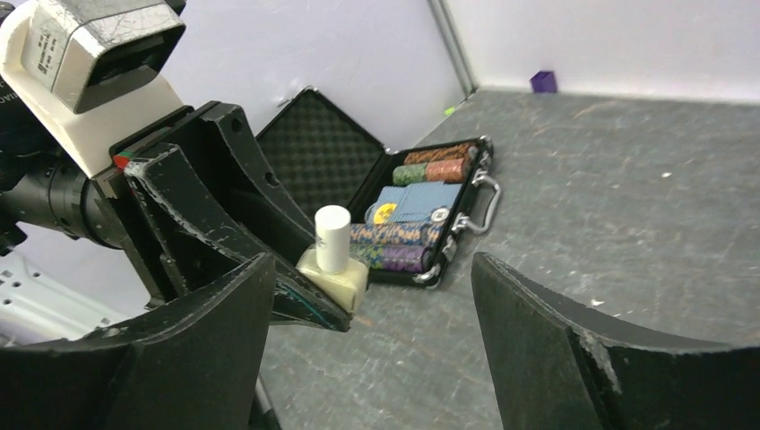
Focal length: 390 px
Q: How far away from the fingertips is the white cap? Answer in mm.
A: ~35 mm
Q: Estimate how far the bottle near (x=336, y=270) sits to the left or right of the gripper tips. Answer in mm.
A: 19 mm to the left
Q: how far ahead of the gripper tips is the bottle near (x=336, y=270) along its axis
Answer in mm.
A: ~17 mm
